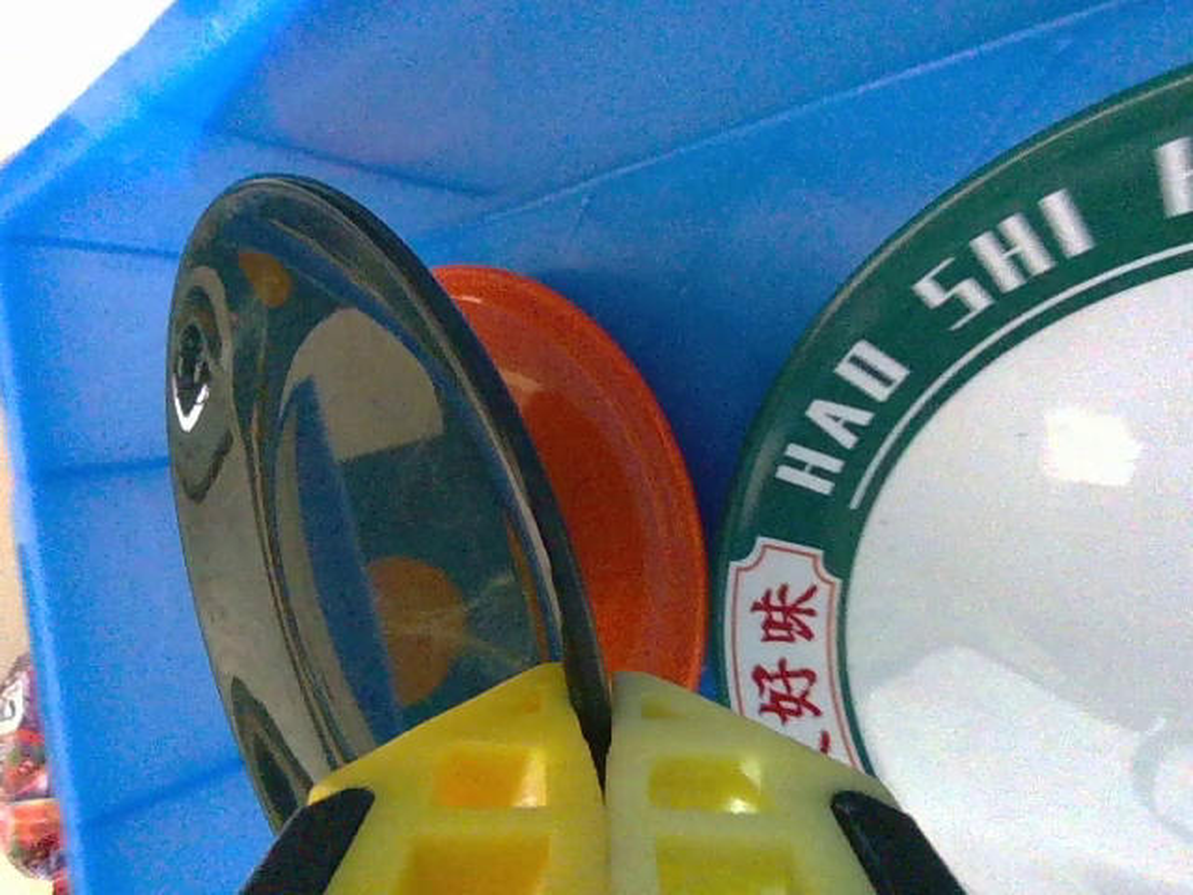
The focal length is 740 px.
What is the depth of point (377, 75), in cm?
12.0
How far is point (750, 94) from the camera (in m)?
0.137
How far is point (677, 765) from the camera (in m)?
0.070
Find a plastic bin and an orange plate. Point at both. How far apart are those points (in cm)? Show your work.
Plastic bin: pixel (690, 166), depth ~ 16.1 cm
Orange plate: pixel (599, 427), depth ~ 16.3 cm
Difference in the image plane ~ 6.1 cm
Depth difference = 16.3 - 16.1 = 0.2 cm
Straight-line distance = sqrt(difference in the image plane**2 + depth difference**2) = sqrt(6.1**2 + 0.2**2) = 6.1 cm
